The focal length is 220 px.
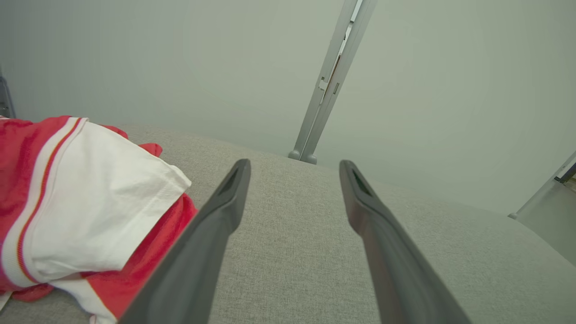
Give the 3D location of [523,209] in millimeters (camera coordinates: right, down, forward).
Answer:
(1021, 241, 902)

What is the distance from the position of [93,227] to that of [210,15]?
604mm

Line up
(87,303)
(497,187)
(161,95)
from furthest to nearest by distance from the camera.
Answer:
(497,187) > (161,95) > (87,303)

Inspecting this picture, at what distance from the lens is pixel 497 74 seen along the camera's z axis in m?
0.647

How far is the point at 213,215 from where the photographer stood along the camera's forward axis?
72 millimetres

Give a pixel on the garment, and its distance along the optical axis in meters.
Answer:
(76, 212), 0.167 meters

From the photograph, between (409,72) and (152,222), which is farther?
(409,72)

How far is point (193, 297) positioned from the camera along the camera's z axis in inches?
2.17

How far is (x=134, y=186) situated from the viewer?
0.643ft

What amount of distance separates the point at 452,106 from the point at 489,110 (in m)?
0.132

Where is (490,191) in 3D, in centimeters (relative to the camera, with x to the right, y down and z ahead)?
(82.0, 15.5, 85.9)

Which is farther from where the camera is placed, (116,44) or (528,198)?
(528,198)

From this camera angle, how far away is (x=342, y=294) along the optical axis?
23.2 centimetres

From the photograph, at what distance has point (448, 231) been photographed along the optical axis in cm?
39.2

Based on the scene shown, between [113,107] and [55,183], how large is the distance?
0.681 metres

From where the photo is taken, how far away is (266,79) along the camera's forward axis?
669 millimetres

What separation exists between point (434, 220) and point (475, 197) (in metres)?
0.674

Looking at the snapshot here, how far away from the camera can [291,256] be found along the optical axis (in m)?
0.254
